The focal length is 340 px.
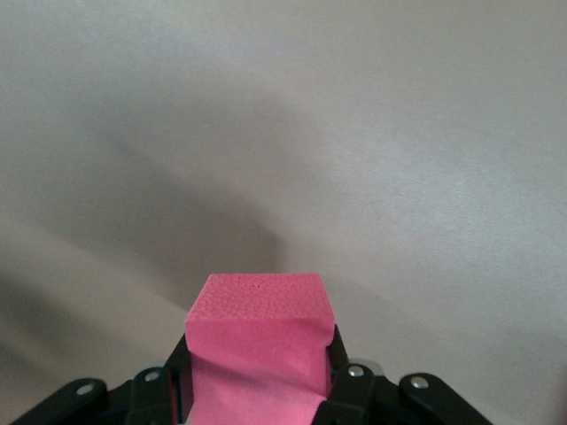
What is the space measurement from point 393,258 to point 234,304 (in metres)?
0.128

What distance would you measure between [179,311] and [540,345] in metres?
0.253

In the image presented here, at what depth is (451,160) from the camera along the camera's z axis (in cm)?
21.4

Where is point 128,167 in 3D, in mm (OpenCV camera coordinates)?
(-104, -31, 227)

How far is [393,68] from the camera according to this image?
0.206 meters

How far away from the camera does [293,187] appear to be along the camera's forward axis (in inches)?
8.80

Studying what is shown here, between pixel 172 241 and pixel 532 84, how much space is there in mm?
248

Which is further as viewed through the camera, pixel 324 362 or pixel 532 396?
pixel 532 396

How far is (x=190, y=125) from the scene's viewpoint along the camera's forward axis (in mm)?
220

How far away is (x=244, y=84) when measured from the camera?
8.39 inches

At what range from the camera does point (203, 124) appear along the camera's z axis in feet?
0.720

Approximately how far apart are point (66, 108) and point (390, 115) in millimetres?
209

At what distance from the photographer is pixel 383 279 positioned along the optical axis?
0.231 meters

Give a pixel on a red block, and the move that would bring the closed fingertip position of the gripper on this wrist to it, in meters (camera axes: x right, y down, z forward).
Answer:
[256,319], offset (0.000, -0.020, -0.034)

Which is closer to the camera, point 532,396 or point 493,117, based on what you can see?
point 493,117

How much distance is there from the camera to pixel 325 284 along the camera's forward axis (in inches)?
9.24

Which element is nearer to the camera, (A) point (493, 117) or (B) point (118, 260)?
(A) point (493, 117)

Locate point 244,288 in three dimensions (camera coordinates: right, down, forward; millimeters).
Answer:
(-18, 34, 155)
